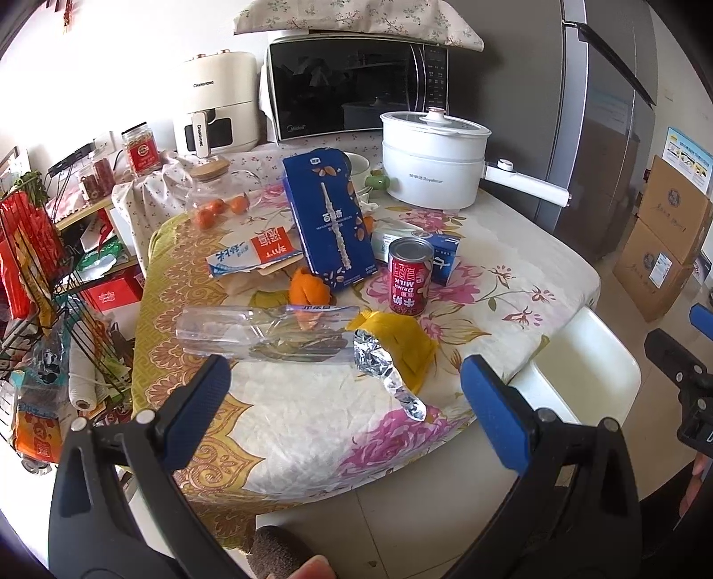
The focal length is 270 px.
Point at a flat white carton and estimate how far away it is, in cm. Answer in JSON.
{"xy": [254, 257], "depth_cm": 37.6}
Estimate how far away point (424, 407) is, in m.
0.220
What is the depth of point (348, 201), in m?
0.349
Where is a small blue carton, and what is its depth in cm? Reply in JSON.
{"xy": [446, 263], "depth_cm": 34.7}
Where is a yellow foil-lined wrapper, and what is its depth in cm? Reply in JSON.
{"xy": [392, 352], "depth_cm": 23.0}
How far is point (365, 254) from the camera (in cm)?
37.1
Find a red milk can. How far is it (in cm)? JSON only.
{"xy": [411, 276], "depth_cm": 28.8}
